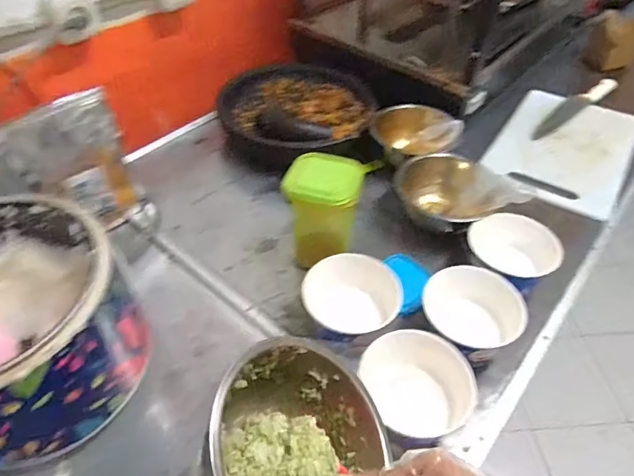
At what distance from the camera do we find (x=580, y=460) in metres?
1.253

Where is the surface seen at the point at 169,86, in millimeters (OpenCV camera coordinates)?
(-359, -369, 1127)

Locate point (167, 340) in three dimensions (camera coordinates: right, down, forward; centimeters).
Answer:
(-21.0, 14.3, 65.3)

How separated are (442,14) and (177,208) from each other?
62.3 cm

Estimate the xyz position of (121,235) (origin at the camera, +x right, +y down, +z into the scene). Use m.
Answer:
(-0.326, -0.004, 0.777)

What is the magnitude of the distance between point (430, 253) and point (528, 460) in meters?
0.897

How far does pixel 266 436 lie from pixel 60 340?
0.751ft

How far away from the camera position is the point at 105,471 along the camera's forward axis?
53.6 cm

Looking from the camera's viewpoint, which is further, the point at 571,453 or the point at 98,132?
the point at 571,453

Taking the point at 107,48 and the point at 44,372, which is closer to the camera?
the point at 44,372

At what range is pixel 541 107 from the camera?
105.2 centimetres

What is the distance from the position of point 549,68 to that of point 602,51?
0.424 ft

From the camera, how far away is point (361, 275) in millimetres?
637

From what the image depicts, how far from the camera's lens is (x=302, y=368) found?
43.3 cm

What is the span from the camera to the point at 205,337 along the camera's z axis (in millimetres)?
652

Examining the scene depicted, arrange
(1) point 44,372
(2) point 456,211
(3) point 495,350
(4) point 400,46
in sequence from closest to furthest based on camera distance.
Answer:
(1) point 44,372, (3) point 495,350, (2) point 456,211, (4) point 400,46

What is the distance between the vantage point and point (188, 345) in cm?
64.6

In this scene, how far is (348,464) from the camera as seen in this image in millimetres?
418

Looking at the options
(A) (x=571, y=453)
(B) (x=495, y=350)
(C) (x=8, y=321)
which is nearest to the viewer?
(C) (x=8, y=321)

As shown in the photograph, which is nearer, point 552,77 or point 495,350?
point 495,350

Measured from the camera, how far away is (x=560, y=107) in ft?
3.382

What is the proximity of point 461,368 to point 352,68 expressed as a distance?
761 millimetres

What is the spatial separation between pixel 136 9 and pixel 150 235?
47.6 centimetres
